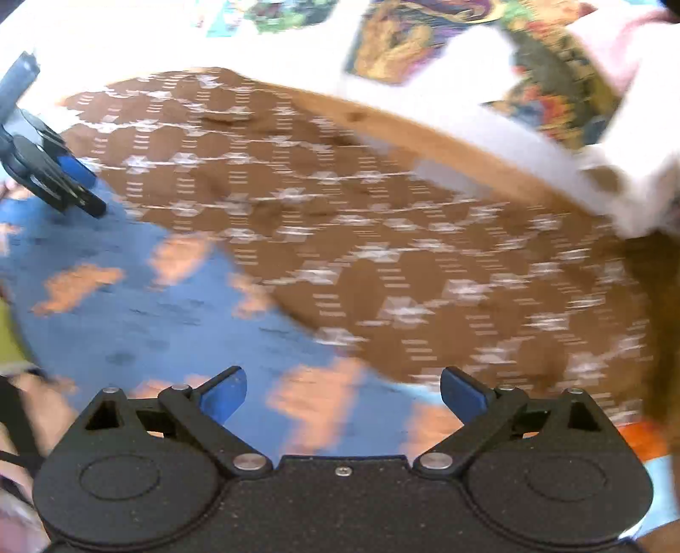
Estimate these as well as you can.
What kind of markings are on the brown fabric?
White lines, dashes and star-like shapes

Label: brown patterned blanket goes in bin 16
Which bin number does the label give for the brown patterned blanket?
The label says it goes in bin 16.

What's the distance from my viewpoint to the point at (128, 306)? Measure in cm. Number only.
22.4

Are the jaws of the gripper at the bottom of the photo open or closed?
Open, with a wide gap

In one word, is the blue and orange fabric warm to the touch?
Unknown

